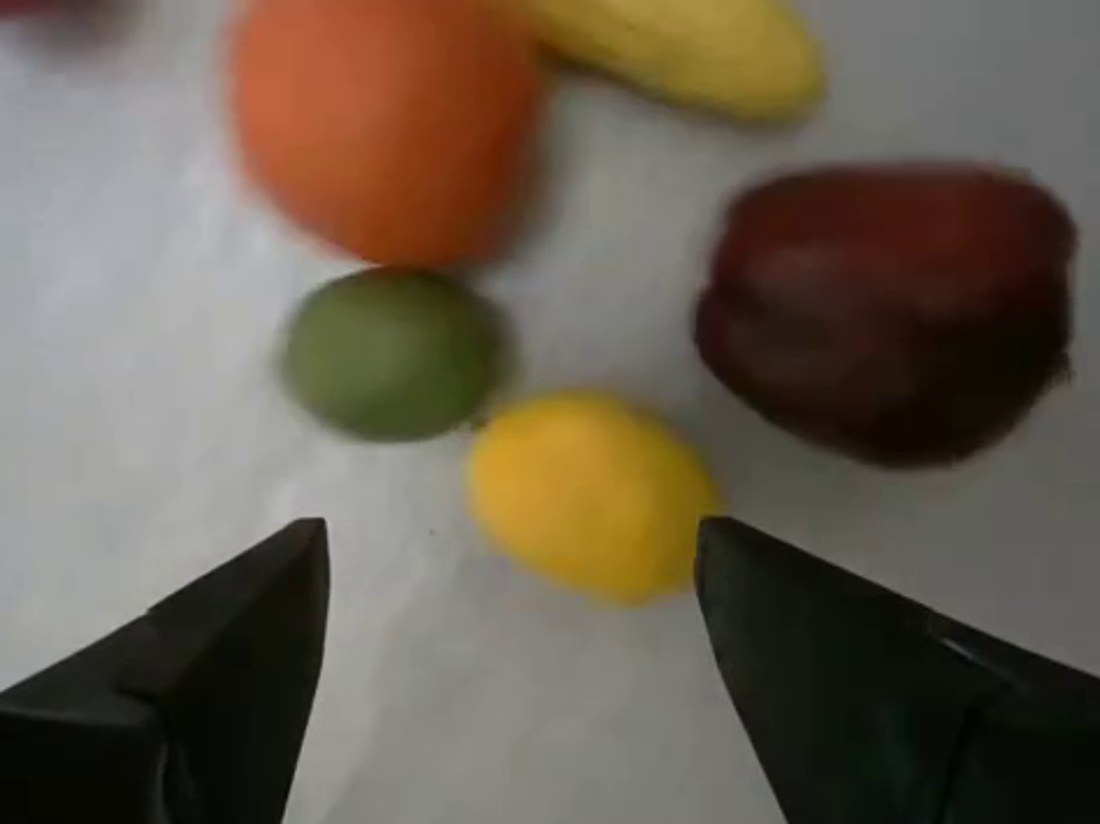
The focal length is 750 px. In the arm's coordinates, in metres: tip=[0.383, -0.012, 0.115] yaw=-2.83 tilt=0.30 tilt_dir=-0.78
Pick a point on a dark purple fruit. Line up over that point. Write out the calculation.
Dark purple fruit: at (883, 314)
Going straight down, the gripper lands at: (528, 484)
Gap right in the picture ≈ 0.067 m
Gap up in the picture ≈ 0.037 m
Picture right, in the arm's axes = (cos(yaw), sin(yaw)) = (cos(-2.83), sin(-2.83)) = (-0.952, -0.307)
Picture up, in the arm's axes = (-sin(yaw), cos(yaw)) = (0.307, -0.952)
Move = gap right × picture right + gap up × picture up = 0.067 × (-0.952, -0.307) + 0.037 × (0.307, -0.952) = (-0.052, -0.056) m
Target = tip + move = (0.383, -0.012) + (-0.052, -0.056) = (0.331, -0.068) m
Distance to move = √((-0.052)² + (-0.056)²) = 0.076 m
Lined up before the move (within 0.02 m)? 0.076 ≥ 0.02, so no
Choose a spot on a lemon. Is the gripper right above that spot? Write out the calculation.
Lemon: at (592, 500)
Going straight down, the gripper lands at: (528, 484)
Gap right in the picture ≈ 0.014 m
Gap up in the picture ≈ -0.002 m
Picture right, in the arm's axes = (cos(yaw), sin(yaw)) = (cos(-2.83), sin(-2.83)) = (-0.952, -0.307)
Picture up, in the arm's axes = (-sin(yaw), cos(yaw)) = (0.307, -0.952)
Move = gap right × picture right + gap up × picture up = 0.014 × (-0.952, -0.307) + (-0.002) × (0.307, -0.952) = (-0.014, -0.002) m
Target = tip + move = (0.383, -0.012) + (-0.014, -0.002) = (0.369, -0.014) m
Distance to move = √((-0.014)² + (-0.002)²) = 0.014 m
Lined up (within 0.02 m)? 0.014 < 0.02, so yes
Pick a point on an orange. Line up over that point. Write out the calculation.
Orange: at (386, 89)
Going straight down, the gripper lands at: (528, 484)
Gap right in the picture ≈ -0.027 m
Gap up in the picture ≈ 0.082 m
Picture right, in the arm's axes = (cos(yaw), sin(yaw)) = (cos(-2.83), sin(-2.83)) = (-0.952, -0.307)
Picture up, in the arm's axes = (-sin(yaw), cos(yaw)) = (0.307, -0.952)
Move = gap right × picture right + gap up × picture up = -0.027 × (-0.952, -0.307) + 0.082 × (0.307, -0.952) = (0.051, -0.070) m
Target = tip + move = (0.383, -0.012) + (0.051, -0.070) = (0.434, -0.082) m
Distance to move = √(0.051² + (-0.070)²) = 0.087 m
Lined up before the move (within 0.02 m)? 0.087 ≥ 0.02, so no
